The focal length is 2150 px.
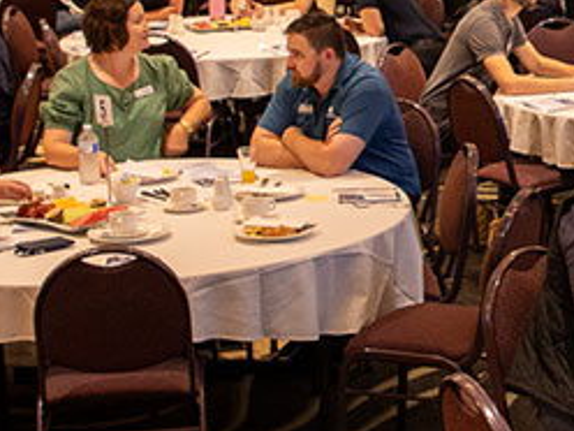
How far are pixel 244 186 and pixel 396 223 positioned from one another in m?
0.67

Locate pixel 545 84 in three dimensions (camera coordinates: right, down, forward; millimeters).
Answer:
(1070, -546, 8918)

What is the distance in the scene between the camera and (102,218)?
6589 millimetres

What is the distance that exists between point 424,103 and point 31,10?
12.6 ft

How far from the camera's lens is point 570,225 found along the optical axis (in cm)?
476

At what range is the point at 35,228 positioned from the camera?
657 centimetres

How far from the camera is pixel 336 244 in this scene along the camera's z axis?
619 centimetres

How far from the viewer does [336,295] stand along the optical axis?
6.20m

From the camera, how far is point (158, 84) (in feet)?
26.0

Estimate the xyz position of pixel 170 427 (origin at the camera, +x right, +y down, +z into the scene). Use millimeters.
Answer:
(-332, 618, 6412)

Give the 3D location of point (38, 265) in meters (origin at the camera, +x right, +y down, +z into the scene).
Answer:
(-0.67, 0.14, 6.13)

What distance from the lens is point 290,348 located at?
7470mm

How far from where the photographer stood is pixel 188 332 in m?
5.73

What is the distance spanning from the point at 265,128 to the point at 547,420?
8.55 feet

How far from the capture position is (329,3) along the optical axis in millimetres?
13039
